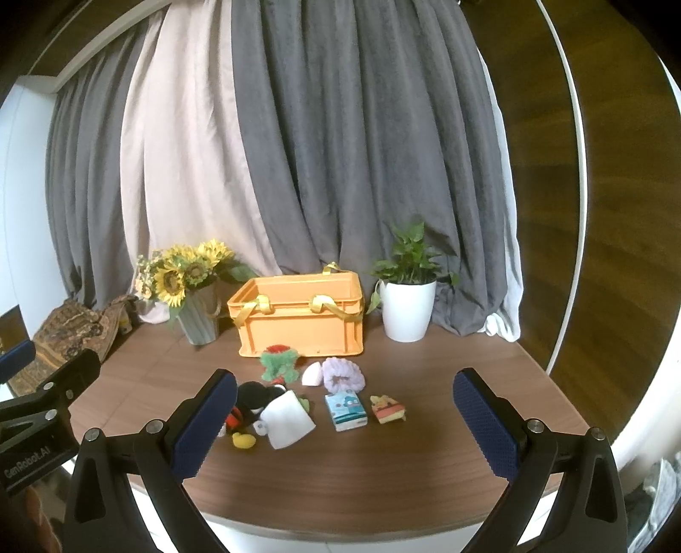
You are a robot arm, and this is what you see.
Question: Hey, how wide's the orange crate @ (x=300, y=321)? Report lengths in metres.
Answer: 0.286

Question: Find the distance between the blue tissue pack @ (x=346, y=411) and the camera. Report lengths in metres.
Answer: 0.388

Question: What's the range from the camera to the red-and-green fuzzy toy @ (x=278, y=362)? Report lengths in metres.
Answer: 0.491

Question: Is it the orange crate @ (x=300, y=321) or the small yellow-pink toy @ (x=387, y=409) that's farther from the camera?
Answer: orange crate

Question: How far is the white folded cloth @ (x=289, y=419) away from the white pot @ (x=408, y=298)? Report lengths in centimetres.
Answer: 35.2

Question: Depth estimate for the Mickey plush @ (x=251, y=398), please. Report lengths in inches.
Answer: 15.7

